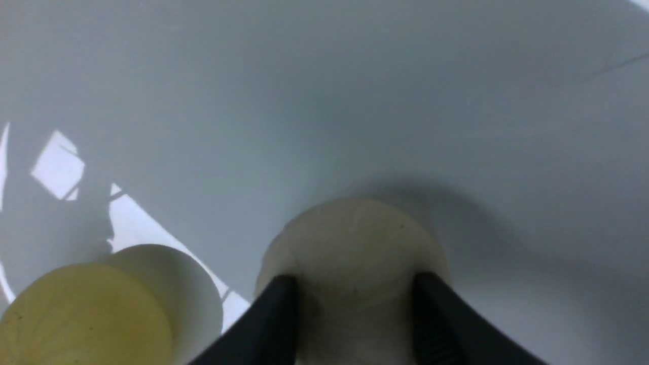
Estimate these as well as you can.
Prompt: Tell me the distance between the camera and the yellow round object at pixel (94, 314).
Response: 14.0 centimeters.

